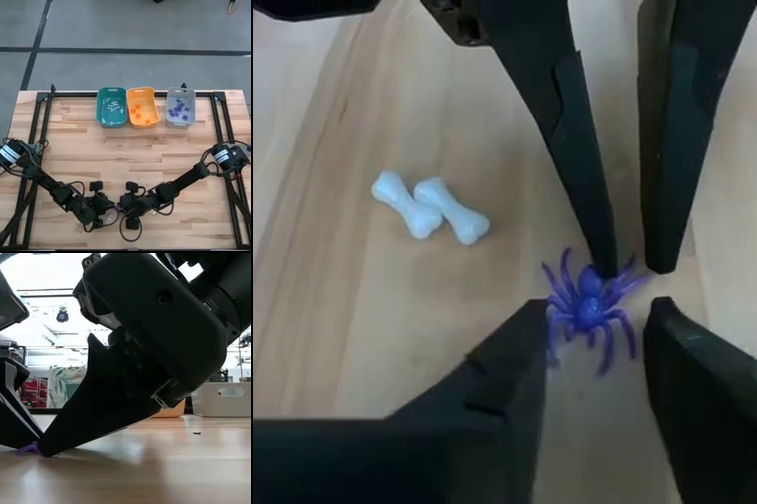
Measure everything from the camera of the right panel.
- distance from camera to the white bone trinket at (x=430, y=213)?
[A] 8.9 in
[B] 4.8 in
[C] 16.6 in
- [B]
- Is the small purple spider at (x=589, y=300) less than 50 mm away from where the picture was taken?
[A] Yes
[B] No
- [B]
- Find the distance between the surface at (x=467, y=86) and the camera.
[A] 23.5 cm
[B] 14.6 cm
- [B]
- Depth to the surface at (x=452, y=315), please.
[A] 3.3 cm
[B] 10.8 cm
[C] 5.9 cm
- [B]
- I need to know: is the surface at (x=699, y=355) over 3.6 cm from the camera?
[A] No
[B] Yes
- [B]
